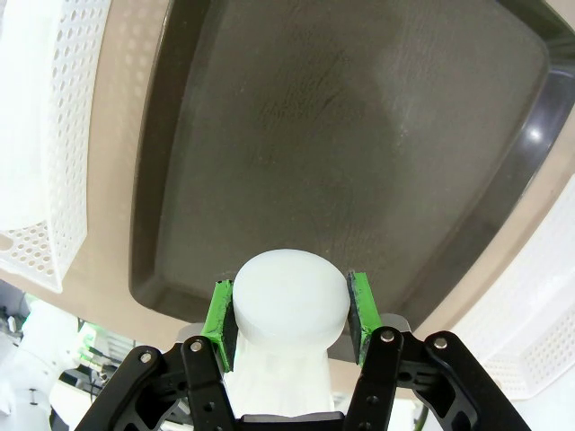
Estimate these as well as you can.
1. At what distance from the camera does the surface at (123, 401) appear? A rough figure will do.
8 centimeters
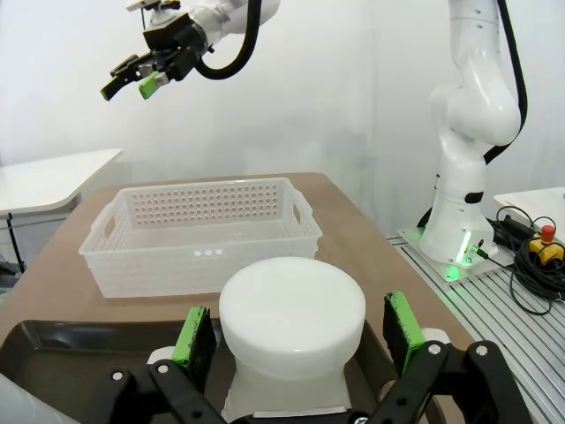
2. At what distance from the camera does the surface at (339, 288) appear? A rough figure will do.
13 centimeters
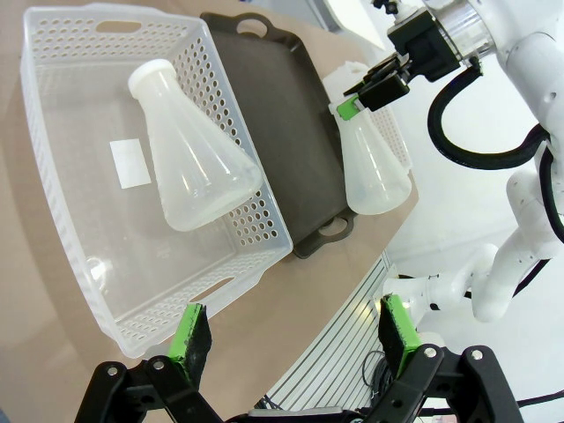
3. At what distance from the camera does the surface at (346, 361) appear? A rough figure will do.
76 centimeters
